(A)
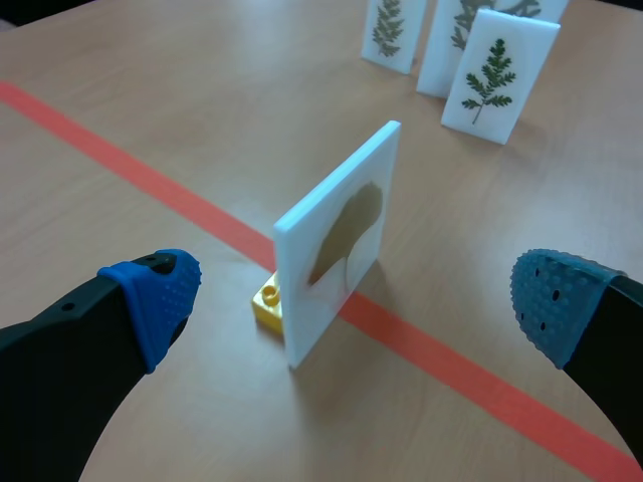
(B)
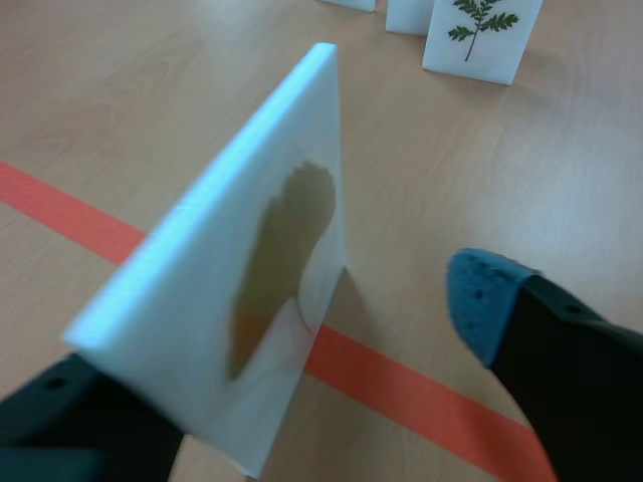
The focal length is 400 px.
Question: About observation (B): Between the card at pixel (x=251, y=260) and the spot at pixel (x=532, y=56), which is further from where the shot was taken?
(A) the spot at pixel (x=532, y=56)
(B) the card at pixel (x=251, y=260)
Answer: A

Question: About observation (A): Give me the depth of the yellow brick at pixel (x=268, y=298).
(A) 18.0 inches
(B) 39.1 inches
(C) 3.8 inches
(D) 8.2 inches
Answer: D

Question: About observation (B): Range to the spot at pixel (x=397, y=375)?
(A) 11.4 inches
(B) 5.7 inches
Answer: B

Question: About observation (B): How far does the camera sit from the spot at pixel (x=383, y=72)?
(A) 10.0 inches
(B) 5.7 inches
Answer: A

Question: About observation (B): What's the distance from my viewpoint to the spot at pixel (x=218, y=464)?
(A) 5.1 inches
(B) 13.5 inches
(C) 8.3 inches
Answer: A

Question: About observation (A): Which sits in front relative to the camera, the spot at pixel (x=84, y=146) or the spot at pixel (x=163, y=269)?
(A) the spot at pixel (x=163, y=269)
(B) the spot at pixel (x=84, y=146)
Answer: A

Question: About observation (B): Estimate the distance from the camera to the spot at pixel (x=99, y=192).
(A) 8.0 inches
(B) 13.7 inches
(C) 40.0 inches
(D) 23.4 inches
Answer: A

